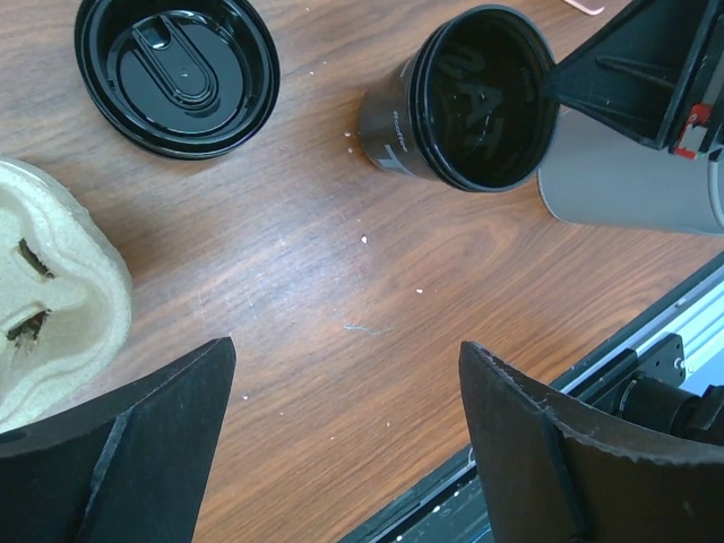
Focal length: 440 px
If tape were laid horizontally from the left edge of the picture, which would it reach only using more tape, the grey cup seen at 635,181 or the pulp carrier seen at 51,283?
The grey cup.
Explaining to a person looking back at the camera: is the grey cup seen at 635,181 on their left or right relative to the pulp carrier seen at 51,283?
Left.
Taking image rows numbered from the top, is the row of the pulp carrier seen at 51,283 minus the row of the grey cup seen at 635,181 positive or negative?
Positive.
